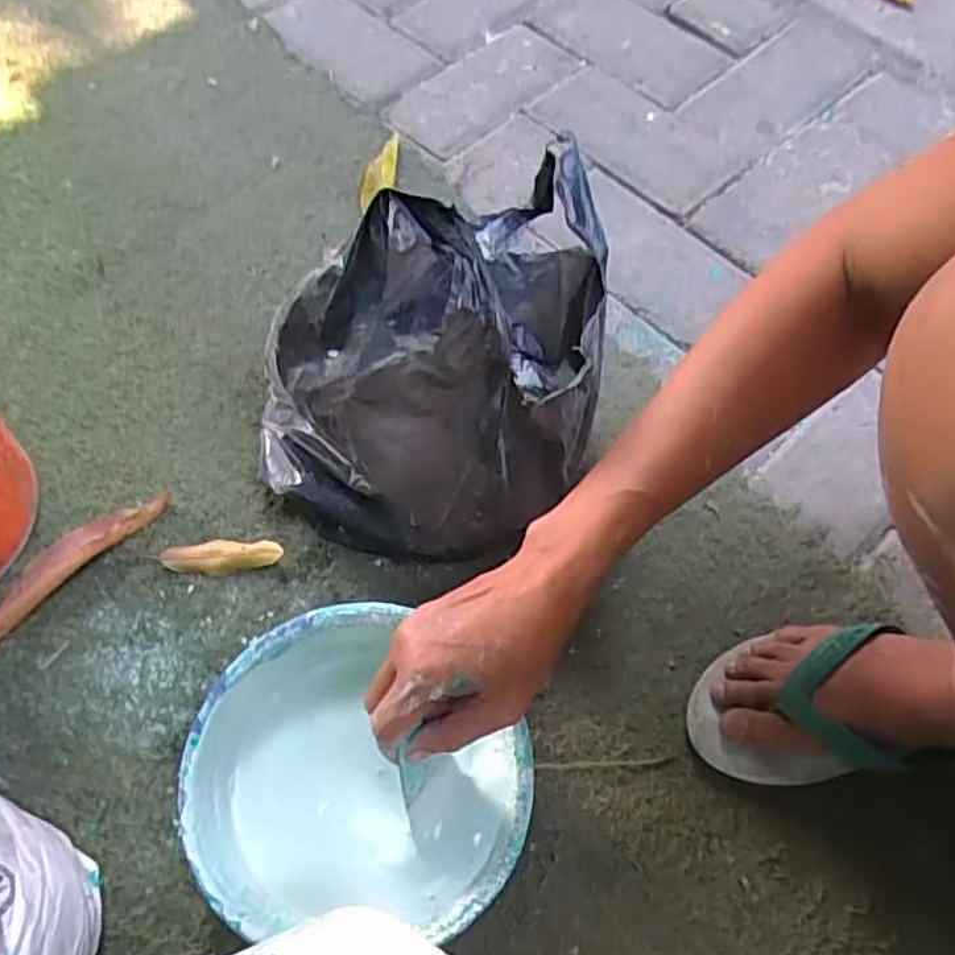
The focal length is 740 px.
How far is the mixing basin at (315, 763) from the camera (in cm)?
45.6
